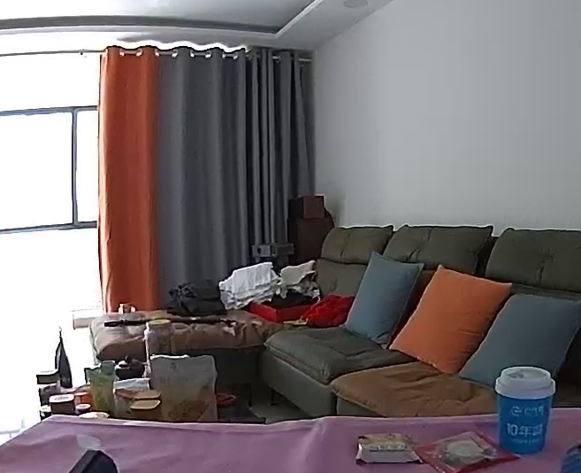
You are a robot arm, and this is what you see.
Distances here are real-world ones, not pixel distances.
how far apart point x=462, y=85 and point x=543, y=383
Roughly 2.32 m
Please report the distance between the lens and point x=521, y=185.
Roughly 2.13 m
Say the depth of point x=199, y=453.
Roughly 0.47 m
Depth to point x=543, y=383, please.
Roughly 0.44 m
Work out how far point x=521, y=185 is from point x=405, y=157.
Roughly 0.91 m
How far is point x=199, y=453 away from point x=46, y=228?
Roughly 3.91 m
Is point x=277, y=238 or point x=462, y=85 the nearer one?
Point x=462, y=85
